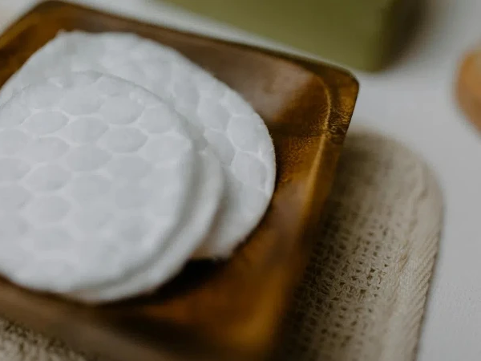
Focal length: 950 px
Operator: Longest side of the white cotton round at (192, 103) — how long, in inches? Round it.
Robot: 2 in
